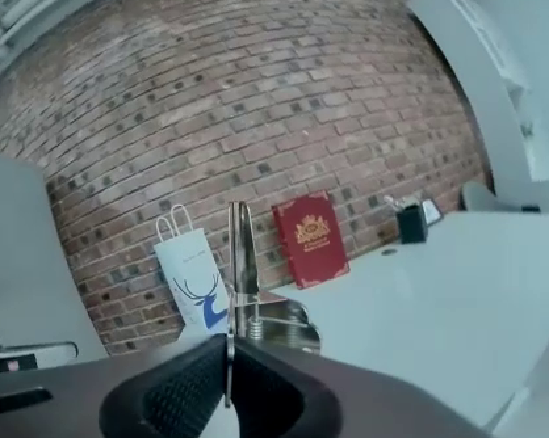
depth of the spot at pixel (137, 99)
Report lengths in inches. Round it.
22 inches

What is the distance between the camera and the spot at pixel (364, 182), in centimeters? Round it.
74 centimeters

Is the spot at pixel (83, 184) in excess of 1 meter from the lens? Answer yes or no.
no

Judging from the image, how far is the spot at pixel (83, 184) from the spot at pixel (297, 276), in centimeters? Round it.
83 centimeters

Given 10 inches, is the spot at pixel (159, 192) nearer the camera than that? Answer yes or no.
no

